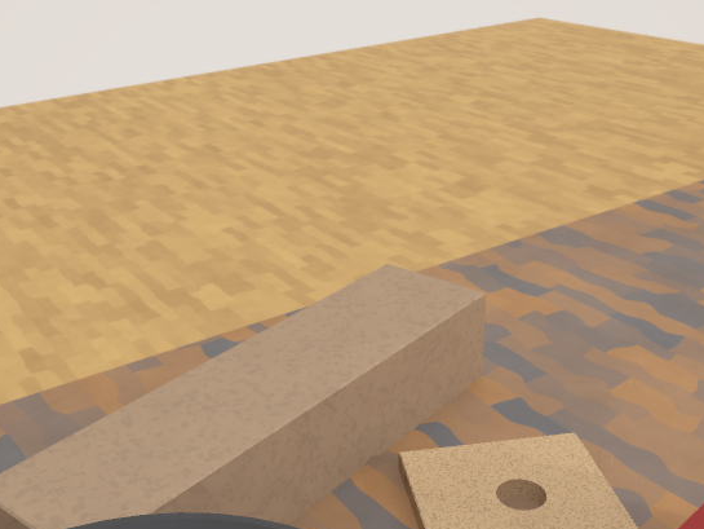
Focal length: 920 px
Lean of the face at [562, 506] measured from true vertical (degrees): 90 deg
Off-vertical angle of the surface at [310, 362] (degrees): 90 deg
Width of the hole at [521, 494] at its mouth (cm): 1.9 cm
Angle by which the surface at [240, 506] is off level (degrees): 90 deg
